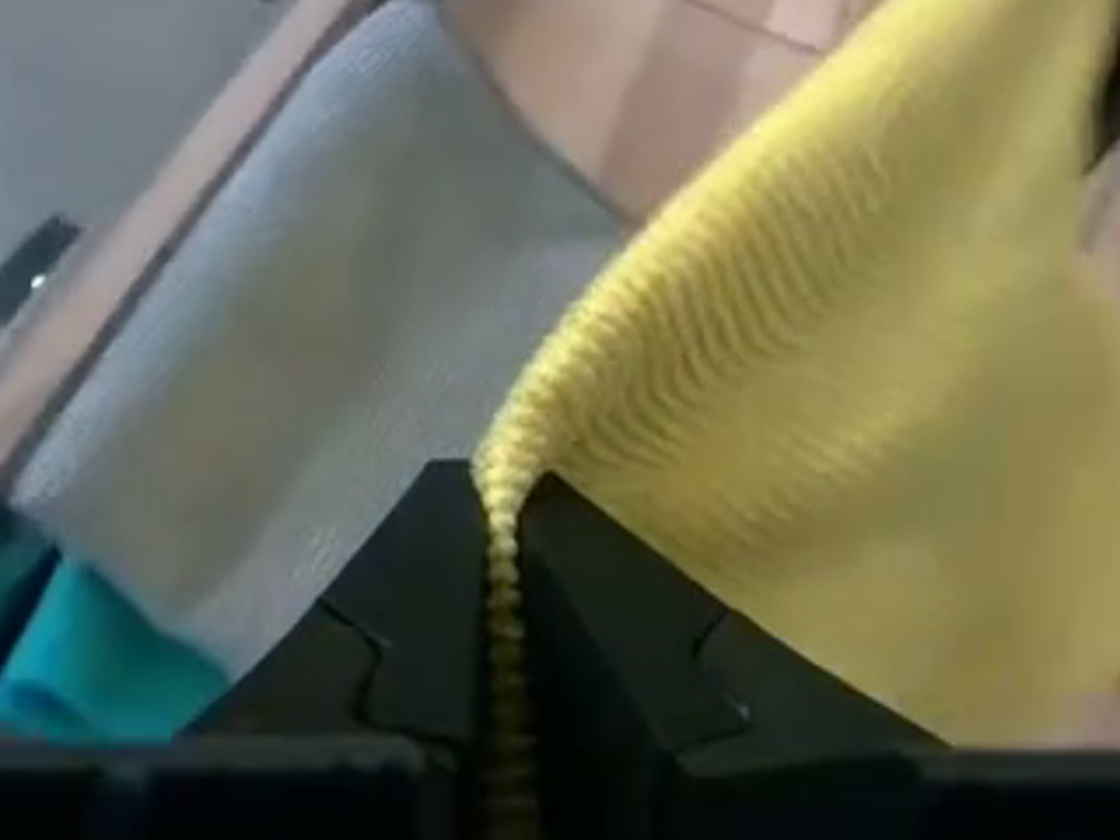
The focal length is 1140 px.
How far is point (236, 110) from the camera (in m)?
0.313
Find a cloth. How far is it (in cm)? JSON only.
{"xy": [390, 250], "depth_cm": 24.6}
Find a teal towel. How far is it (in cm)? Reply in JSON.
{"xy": [103, 684], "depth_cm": 22.2}
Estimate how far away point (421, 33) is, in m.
0.256
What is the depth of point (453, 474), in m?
0.101
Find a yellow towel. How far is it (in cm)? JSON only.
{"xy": [820, 390], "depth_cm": 13.3}
